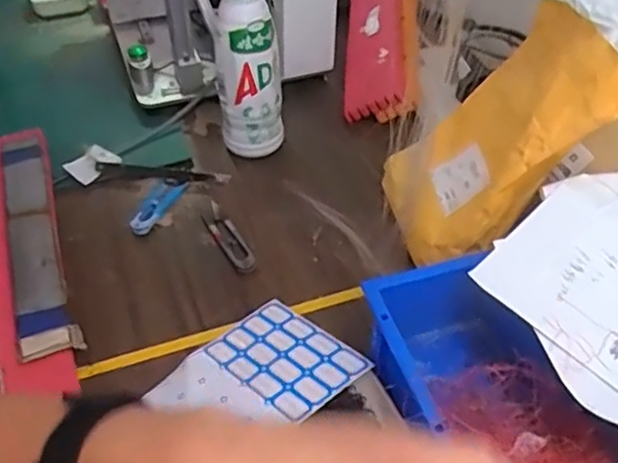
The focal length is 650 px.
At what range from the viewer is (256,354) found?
52.2cm

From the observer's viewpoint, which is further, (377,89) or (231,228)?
(377,89)

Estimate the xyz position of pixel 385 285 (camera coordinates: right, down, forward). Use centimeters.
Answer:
(5.7, 4.0, 48.6)

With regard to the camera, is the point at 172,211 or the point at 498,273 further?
the point at 172,211

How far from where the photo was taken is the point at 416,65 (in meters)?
0.813

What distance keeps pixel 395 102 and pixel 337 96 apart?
9.3 cm

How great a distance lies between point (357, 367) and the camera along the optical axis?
496mm

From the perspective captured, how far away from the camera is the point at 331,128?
0.823 meters

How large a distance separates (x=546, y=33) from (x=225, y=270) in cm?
36.1

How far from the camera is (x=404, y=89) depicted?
2.610 feet

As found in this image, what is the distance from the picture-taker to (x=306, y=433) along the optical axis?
286 mm

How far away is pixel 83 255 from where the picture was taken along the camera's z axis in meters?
0.633

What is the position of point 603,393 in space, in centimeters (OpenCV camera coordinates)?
(18.3, 10.0, 40.7)

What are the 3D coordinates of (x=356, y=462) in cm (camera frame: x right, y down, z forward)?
(2.0, 9.7, 27.3)

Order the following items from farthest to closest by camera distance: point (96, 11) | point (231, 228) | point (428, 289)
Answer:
point (96, 11) → point (231, 228) → point (428, 289)

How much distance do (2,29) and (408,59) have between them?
0.638 meters

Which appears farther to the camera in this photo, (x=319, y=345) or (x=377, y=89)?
(x=377, y=89)

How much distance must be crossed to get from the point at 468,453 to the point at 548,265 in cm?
21.2

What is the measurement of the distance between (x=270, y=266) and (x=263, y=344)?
107mm

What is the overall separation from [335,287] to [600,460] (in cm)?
25.8

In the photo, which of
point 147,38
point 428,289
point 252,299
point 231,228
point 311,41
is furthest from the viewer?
point 147,38

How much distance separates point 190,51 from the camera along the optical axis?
75.2 cm

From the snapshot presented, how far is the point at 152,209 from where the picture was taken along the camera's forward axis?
65.4 cm
